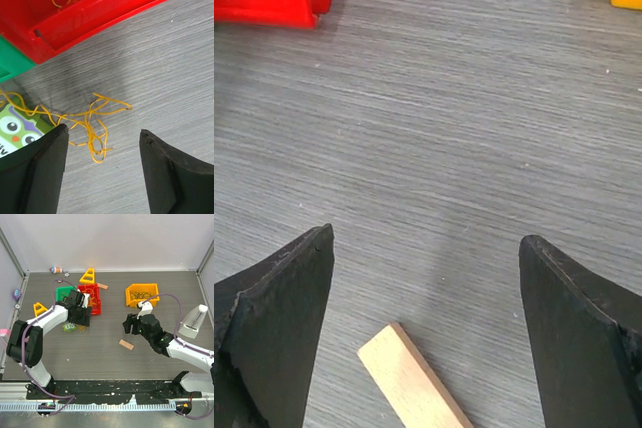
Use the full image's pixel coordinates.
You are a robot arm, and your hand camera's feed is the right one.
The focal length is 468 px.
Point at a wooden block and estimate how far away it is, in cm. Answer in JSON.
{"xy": [421, 388], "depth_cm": 23.4}
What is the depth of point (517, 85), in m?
0.275
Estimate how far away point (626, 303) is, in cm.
8.9
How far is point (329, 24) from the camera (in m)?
0.320
